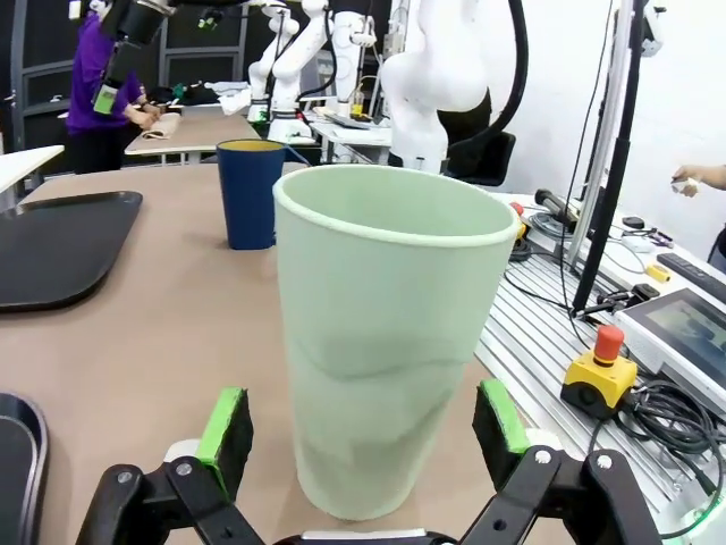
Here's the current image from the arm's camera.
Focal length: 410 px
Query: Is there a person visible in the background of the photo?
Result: Yes, a person is visible in the background.
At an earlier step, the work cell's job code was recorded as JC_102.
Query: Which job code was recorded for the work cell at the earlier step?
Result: The recorded job code was JC_102.
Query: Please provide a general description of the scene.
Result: The photo shows a robotics workspace in which a black gripper with green pads is positioned around a cup on a brown tabletop. Another cup and dark trays are also on the table, while white robot arms stand in the background. Cables and electronic equipment occupy the area to the right.
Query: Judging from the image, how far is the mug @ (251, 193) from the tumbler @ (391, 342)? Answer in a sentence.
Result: The mug @ (251, 193) and the tumbler @ (391, 342) are 0.342 m apart.
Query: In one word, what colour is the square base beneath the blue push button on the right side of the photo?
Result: Yellow; the button is red.
